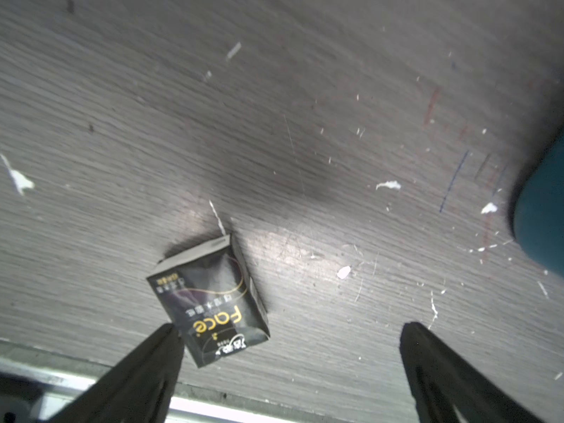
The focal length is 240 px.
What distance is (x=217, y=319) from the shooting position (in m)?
0.130

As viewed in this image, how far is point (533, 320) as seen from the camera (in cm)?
19.1

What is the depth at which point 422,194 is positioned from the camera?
15.0cm

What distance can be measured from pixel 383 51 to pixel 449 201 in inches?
3.82

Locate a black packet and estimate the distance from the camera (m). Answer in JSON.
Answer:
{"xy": [209, 300], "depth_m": 0.127}

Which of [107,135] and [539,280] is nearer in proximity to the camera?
[107,135]

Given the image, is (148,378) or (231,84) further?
(231,84)

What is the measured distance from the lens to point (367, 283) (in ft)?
0.539

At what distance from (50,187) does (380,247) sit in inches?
7.63

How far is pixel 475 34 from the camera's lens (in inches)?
4.95

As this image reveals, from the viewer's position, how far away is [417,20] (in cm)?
12.1

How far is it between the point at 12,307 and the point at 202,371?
0.390ft

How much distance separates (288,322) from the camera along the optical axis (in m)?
0.166

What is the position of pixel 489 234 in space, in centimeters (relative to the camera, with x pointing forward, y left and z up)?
(16.3, -14.5, -1.5)

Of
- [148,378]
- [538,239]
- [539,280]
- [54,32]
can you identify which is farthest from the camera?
[539,280]

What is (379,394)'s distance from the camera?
0.195m

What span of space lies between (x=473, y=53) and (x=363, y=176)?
0.087m

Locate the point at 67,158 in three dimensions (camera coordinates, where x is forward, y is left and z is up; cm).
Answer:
(12.4, 11.2, 2.6)
